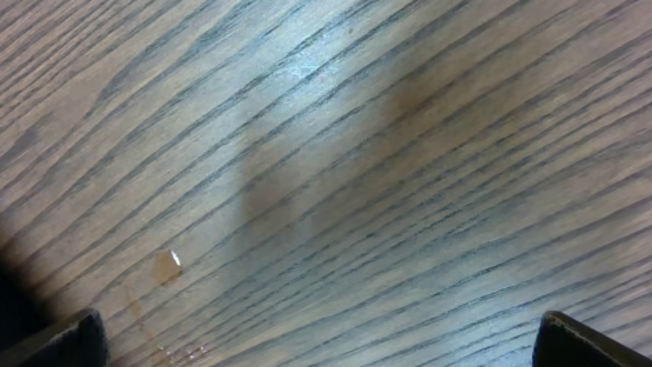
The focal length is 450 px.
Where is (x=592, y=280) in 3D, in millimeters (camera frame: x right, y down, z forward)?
(99, 36, 167)

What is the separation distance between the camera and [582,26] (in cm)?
14.6

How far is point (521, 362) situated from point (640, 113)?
0.102 m

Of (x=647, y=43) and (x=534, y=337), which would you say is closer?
(x=647, y=43)

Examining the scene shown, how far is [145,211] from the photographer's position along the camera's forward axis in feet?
0.580

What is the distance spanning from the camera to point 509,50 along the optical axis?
0.493 feet

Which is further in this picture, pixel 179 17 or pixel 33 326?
pixel 33 326

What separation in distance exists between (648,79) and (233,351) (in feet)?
0.606

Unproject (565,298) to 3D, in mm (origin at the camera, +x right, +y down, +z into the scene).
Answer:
(90, 43, 170)

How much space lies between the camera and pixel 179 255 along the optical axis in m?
0.180

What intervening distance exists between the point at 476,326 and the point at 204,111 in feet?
0.435

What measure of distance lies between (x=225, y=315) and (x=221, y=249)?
2.9 centimetres

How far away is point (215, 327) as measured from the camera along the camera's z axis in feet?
0.612

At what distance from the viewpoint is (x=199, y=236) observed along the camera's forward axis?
0.177 metres

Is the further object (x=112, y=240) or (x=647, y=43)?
(x=112, y=240)

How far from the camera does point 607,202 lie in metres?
0.160

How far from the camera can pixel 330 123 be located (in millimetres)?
162

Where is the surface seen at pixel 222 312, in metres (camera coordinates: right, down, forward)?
(-0.043, 0.053, 0.185)

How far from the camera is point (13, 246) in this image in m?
0.186

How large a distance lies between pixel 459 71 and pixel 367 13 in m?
0.037

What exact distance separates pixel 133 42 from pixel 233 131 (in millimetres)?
49
